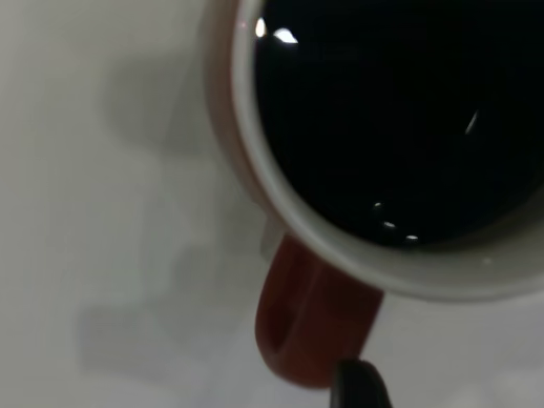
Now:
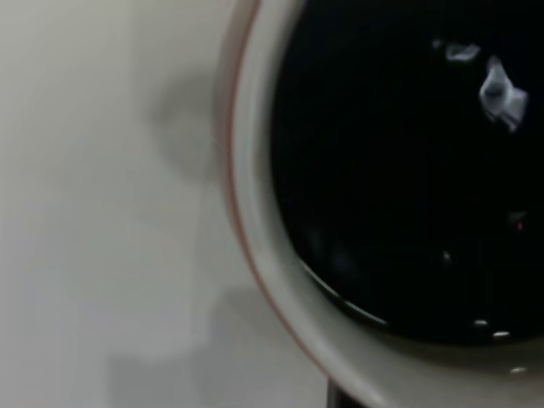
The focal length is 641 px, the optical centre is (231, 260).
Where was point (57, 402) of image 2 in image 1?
[51, 174]
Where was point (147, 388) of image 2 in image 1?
[138, 175]
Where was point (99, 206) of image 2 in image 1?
out of view
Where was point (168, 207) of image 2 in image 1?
[190, 0]
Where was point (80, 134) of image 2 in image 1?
out of view
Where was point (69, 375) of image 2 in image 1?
[67, 150]
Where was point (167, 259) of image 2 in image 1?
[180, 51]
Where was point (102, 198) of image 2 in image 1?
out of view
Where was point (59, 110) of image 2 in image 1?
out of view
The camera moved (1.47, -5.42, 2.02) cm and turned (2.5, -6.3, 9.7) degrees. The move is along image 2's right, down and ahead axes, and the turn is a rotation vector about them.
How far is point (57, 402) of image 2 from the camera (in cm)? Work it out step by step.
Match in image 1: (51, 174)
Lens distortion: small
With the camera's turn undone = (51, 174) rotated by (-2.5, 6.3, -9.7) degrees = (116, 229)
Parallax in y = 229 - 402 = -173 px
Pixels from centre = 229 - 260 = -31 px
Depth = (focal length * move down - pixels from centre * move ahead) / parallax = (641 * (-5.42) - (-31) * 2.02) / (-173) = (-3474.22 - (-62.62)) / (-173) = -3411.6 / (-173) = 19.7 cm
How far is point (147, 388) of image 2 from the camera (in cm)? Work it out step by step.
Match in image 1: (138, 175)
Lens distortion: small
With the camera's turn undone = (138, 175) rotated by (-2.5, 6.3, -9.7) degrees = (199, 215)
Parallax in y = 215 - 388 = -173 px
Pixels from centre = 215 - 260 = -45 px
Depth = (focal length * move down - pixels from centre * move ahead) / parallax = (641 * (-5.42) - (-45) * 2.02) / (-173) = (-3474.22 - (-90.9)) / (-173) = -3383.32 / (-173) = 19.6 cm
